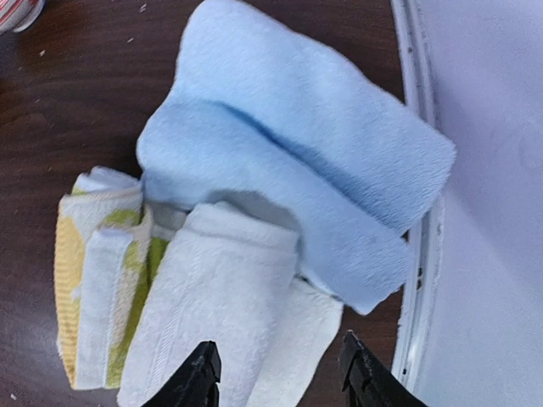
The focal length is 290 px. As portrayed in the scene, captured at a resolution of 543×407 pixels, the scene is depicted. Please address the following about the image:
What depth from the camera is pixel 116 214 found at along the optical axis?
14.1 centimetres

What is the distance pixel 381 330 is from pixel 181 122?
0.191 m

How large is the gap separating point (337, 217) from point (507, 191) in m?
0.124

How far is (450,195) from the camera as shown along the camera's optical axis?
213 mm

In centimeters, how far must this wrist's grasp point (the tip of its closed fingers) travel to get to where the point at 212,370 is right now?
2.5

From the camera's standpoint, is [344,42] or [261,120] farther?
[344,42]

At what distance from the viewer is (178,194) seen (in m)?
0.163

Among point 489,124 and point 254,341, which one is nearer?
point 254,341

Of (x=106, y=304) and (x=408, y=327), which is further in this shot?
(x=408, y=327)

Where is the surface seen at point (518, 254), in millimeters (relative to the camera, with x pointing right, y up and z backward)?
(150, -33, -131)

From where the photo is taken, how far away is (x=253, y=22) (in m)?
0.132

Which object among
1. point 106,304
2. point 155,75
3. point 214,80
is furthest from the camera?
point 155,75

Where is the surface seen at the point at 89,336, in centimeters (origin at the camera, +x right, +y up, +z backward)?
(-10.3, -7.4, -12.4)

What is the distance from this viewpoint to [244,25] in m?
0.131

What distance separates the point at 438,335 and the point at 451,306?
3.1cm

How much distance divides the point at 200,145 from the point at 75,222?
8.5 cm

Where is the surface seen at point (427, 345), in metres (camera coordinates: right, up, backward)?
(0.136, -0.129, -0.212)

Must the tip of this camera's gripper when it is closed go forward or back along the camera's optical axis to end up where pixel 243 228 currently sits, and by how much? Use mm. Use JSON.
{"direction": "forward", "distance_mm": 41}

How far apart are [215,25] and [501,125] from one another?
193 mm

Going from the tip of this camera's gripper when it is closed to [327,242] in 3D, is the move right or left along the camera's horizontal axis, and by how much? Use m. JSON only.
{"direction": "right", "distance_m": 0.023}

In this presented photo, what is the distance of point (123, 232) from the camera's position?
12.4 centimetres

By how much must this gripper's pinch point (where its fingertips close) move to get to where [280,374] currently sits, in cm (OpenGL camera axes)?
(0.1, -5.7, -7.2)

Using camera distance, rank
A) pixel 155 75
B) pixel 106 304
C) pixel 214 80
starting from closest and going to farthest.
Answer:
pixel 106 304 → pixel 214 80 → pixel 155 75

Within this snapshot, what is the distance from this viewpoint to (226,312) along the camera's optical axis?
128 mm

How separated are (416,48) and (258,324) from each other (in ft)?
0.822

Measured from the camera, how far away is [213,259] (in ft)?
0.429

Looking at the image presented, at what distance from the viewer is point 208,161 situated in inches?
5.74
